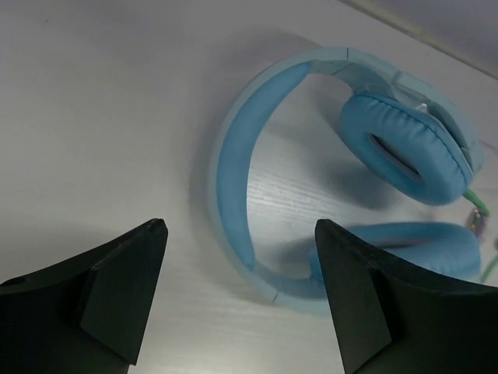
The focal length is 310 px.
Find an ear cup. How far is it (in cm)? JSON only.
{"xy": [403, 144], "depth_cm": 19.6}
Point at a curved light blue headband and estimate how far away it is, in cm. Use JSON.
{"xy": [363, 72], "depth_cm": 19.7}
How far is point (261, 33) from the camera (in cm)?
26.2
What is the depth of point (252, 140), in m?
0.200
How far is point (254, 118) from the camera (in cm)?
19.6
